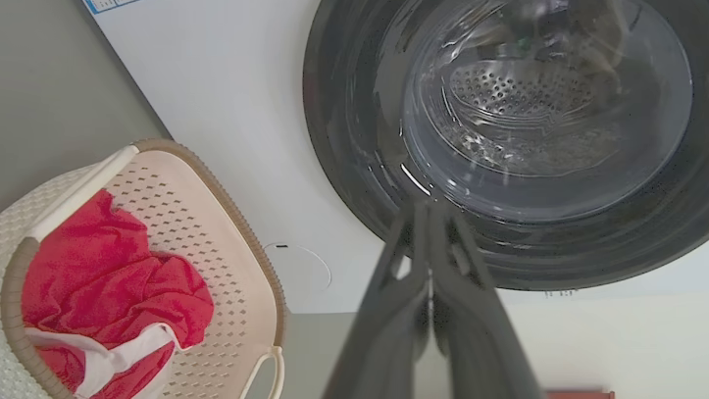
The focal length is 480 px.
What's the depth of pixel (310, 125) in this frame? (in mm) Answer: Around 528 millimeters.
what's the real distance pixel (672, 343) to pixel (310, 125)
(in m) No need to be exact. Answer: That's roughly 1.37 meters.
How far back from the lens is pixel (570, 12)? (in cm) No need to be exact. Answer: It's 40 centimeters away.
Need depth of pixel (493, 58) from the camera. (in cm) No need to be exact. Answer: The camera is 47 centimeters from pixel (493, 58).
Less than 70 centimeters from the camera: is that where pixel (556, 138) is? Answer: Yes
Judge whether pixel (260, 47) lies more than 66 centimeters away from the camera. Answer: No
